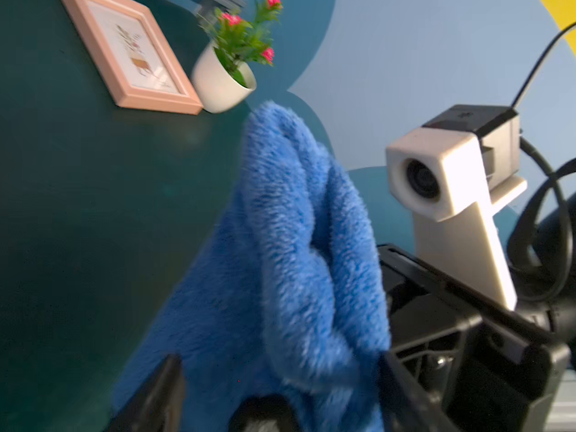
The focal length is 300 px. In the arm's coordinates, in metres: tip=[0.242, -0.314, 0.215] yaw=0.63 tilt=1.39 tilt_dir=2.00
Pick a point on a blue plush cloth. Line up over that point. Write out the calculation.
Blue plush cloth: pixel (321, 325)
Spot straight below the gripper: (280, 343)
Gap right in the image ~ -0.005 m (measured parallel to the ground, though from here the point appears right of the landing spot)
Gap up in the image ~ -0.002 m
Image right, in the arm's axes = (cos(yaw), sin(yaw)) = (cos(0.63), sin(0.63)) = (0.808, 0.589)
Image up, in the arm's axes = (-sin(yaw), cos(yaw)) = (-0.589, 0.808)
Move = gap right * image right + gap up * image up = -0.005 * (0.808, 0.589) + (-0.002) * (-0.589, 0.808) = (-0.003, -0.005) m
Target = tip + move = (0.242, -0.314) + (-0.003, -0.005) = (0.239, -0.319) m
Distance to move = sqrt((-0.003)**2 + (-0.005)**2) = 0.006 m
Lined up before the move (within 0.02 m)? 0.006 < 0.02, so yes
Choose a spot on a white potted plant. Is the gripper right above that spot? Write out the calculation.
White potted plant: pixel (225, 81)
Spot straight below the gripper: (280, 343)
Gap right in the image ~ 0.024 m (measured parallel to the ground, though from here the point appears left of the landing spot)
Gap up in the image ~ 0.381 m
Image right, in the arm's axes = (cos(yaw), sin(yaw)) = (cos(0.63), sin(0.63)) = (0.808, 0.589)
Image up, in the arm's axes = (-sin(yaw), cos(yaw)) = (-0.589, 0.808)
Move = gap right * image right + gap up * image up = 0.024 * (0.808, 0.589) + 0.381 * (-0.589, 0.808) = (-0.205, 0.322) m
Target = tip + move = (0.242, -0.314) + (-0.205, 0.322) = (0.037, 0.008) m
Distance to move = sqrt((-0.205)**2 + 0.322**2) = 0.382 m
Lined up (within 0.02 m)? 0.382 >= 0.02, so no
